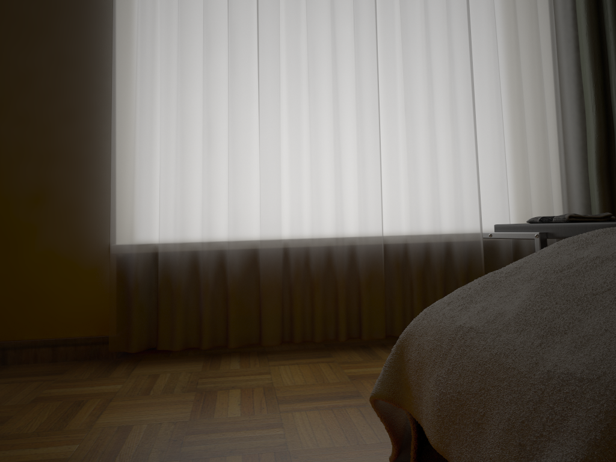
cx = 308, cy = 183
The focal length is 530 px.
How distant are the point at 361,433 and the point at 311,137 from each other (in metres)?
1.29

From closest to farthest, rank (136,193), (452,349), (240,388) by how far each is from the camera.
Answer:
(452,349)
(240,388)
(136,193)

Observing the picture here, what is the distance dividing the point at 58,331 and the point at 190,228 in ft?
2.28

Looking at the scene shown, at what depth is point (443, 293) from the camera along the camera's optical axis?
2.34 meters

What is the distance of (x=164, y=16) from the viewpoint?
2299 mm

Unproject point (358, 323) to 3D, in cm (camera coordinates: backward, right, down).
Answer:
(-232, 22, 61)

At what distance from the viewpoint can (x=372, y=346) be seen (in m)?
2.31

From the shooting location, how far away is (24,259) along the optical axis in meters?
2.23

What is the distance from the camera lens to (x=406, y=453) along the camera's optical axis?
1146 mm

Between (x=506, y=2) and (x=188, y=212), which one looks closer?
(x=188, y=212)

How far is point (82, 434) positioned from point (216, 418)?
35 cm

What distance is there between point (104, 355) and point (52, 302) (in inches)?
12.3

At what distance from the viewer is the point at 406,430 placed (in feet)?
3.60

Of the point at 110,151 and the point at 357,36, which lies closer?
the point at 110,151

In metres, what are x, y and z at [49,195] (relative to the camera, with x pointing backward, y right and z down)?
(-2.26, -1.10, 0.05)

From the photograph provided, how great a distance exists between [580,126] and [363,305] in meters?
1.35

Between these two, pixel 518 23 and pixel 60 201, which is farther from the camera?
pixel 518 23

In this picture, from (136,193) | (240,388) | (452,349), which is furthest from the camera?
(136,193)

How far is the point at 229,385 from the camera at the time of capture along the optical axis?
1803 mm

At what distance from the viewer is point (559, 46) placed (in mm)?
2523

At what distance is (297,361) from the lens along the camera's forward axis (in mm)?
2106

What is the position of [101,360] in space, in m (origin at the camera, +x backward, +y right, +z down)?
(-2.21, -0.86, 0.74)

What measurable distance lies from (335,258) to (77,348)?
1148 mm
